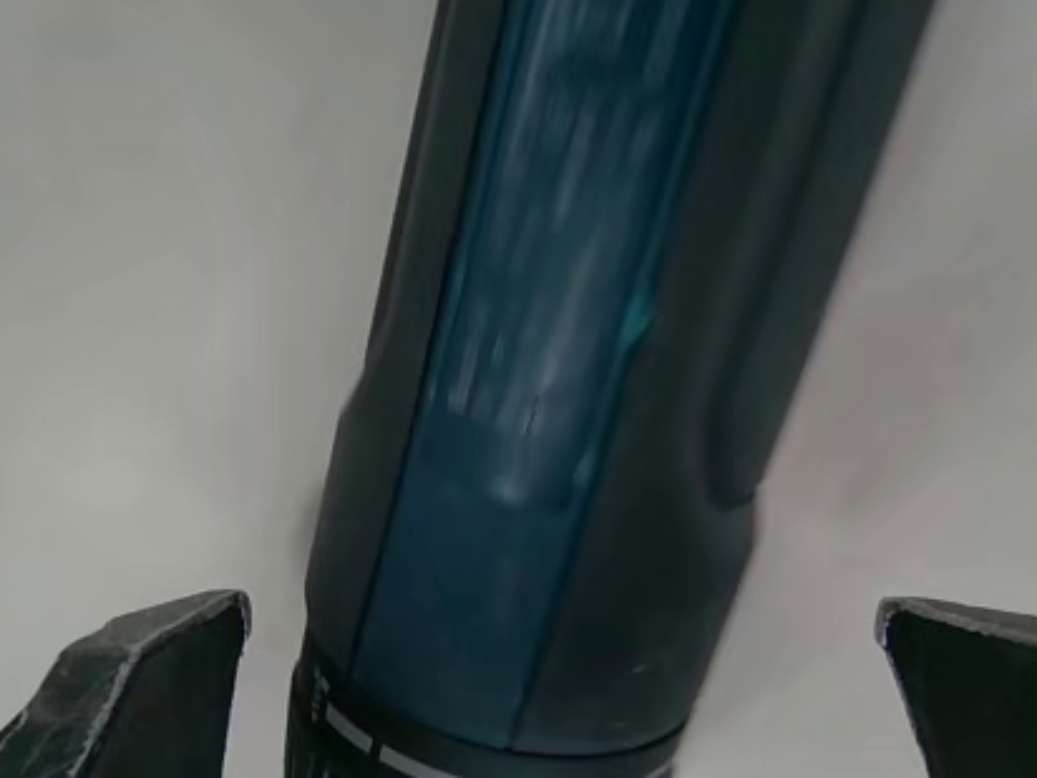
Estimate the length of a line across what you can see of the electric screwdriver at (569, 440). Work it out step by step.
Actual span: about 3.3 cm
Edges: (364, 371), (753, 502)
Apparent span = sqrt((753 - 364)^2 + (502 - 371)^2) = 410 px
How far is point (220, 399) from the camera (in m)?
0.106
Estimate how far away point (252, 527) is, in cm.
11.2
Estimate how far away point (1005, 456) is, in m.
0.099
